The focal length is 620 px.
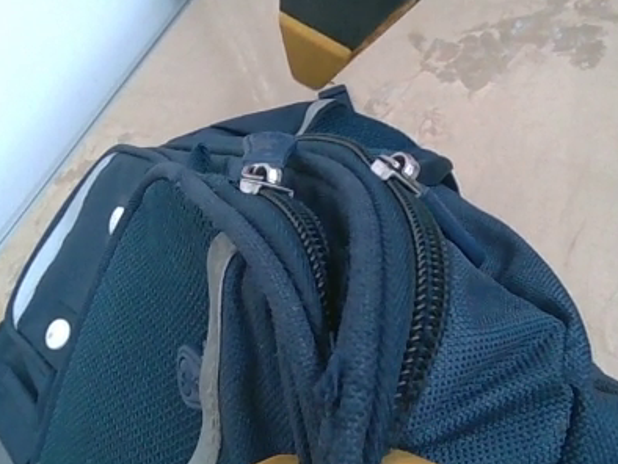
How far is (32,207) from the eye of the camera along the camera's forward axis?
580 millimetres

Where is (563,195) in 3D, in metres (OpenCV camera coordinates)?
(0.161, -0.023, 0.384)

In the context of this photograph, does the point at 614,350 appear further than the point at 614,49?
No

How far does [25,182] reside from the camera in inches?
25.69

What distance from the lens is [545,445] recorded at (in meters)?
0.097

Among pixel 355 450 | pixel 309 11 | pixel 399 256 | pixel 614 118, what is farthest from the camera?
pixel 614 118

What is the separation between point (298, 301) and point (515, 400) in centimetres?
4.0

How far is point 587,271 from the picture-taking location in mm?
338

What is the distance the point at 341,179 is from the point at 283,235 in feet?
0.059

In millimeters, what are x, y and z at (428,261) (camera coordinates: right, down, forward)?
(20, 5, 101)

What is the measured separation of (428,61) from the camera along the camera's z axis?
1.769 feet

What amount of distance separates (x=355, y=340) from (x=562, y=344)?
0.049m

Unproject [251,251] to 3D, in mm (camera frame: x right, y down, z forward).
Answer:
(-9, 3, 101)

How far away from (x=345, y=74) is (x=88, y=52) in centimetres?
34.0

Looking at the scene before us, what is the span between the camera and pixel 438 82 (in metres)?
0.515

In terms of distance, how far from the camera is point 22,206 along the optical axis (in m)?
0.641

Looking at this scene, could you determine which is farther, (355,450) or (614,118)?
(614,118)

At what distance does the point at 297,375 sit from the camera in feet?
0.281

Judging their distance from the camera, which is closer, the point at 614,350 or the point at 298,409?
the point at 298,409

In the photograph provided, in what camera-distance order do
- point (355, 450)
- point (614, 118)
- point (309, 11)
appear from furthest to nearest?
point (614, 118) > point (309, 11) > point (355, 450)

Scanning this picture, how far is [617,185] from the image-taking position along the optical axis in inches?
14.77

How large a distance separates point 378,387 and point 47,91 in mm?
686
